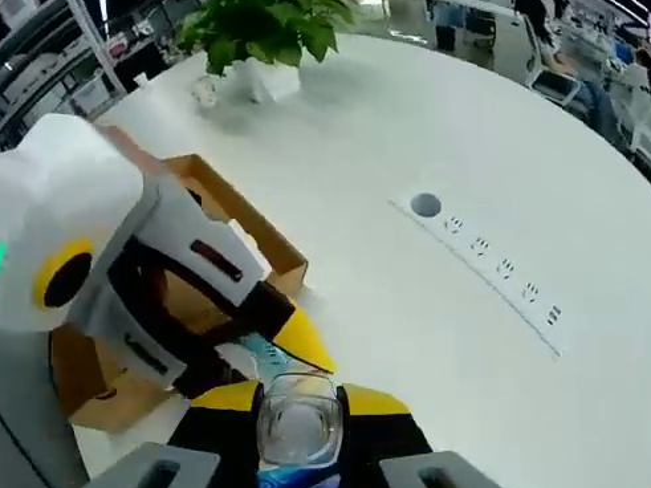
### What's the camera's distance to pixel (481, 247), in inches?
11.7in from the camera.

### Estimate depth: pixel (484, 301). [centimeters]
The depth is 26.2cm.

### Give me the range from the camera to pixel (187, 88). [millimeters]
797mm from the camera.

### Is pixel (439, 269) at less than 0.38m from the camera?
Yes

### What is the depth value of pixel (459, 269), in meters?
That's 0.287m.

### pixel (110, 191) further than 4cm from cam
Yes

